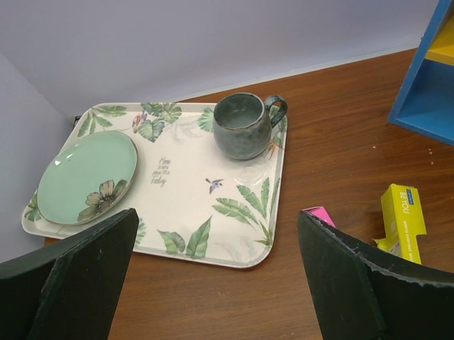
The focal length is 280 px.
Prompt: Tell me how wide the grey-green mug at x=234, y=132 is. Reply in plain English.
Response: It's about 9.3 cm across.

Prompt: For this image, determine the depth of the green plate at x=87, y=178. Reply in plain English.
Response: Its depth is about 50.9 cm.

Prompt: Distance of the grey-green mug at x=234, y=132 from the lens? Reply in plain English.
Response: Depth: 41.1 cm.

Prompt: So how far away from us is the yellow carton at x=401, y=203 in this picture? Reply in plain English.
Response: 32.7 cm or so.

